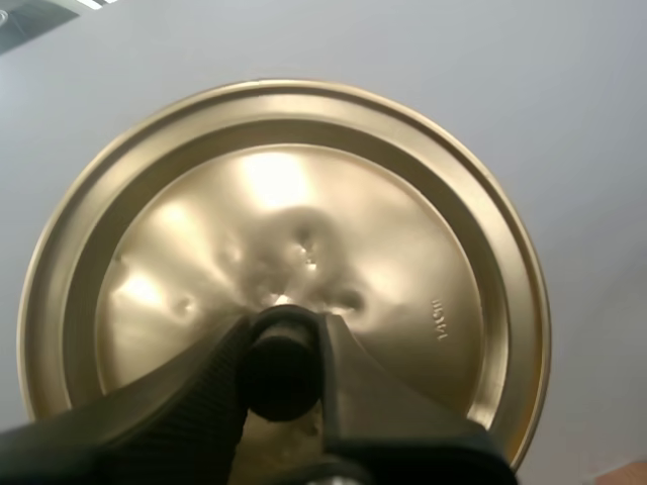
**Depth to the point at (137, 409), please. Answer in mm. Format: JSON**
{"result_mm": 67}

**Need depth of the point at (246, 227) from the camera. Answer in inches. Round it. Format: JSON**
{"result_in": 6}

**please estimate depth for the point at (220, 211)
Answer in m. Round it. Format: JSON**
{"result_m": 0.16}

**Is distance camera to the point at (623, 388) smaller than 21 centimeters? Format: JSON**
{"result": false}

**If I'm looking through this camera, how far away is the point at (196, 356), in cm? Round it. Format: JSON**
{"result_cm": 9}

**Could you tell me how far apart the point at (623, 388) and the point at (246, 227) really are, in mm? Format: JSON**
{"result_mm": 586}

